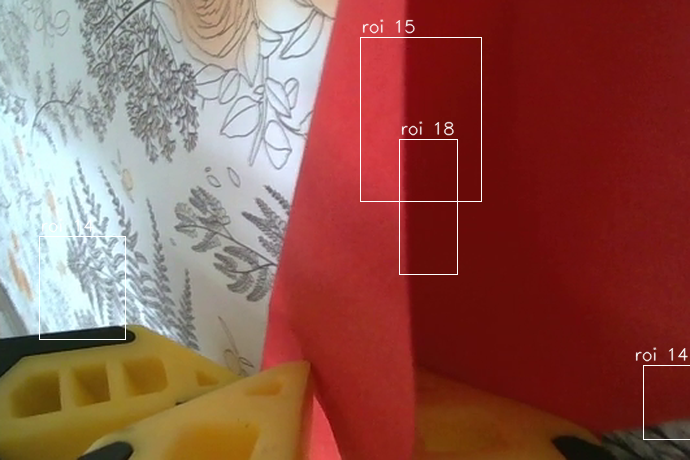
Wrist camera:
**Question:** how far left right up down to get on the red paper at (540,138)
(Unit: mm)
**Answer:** Right: 23 mm and up: 52 mm

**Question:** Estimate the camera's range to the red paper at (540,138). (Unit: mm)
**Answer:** 61 mm

